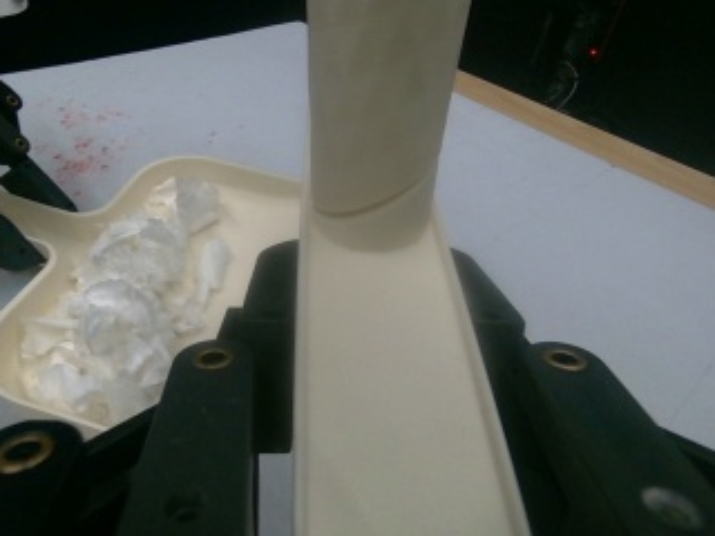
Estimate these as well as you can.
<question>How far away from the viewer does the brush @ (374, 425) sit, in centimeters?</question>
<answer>6.8</answer>
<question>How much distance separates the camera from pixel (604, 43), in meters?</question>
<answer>1.729</answer>
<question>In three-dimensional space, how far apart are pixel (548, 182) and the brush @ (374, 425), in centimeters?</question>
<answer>32.7</answer>
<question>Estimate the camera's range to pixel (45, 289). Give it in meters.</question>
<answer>0.209</answer>
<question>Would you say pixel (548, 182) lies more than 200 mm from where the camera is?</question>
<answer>Yes</answer>
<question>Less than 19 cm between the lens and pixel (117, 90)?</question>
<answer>No</answer>
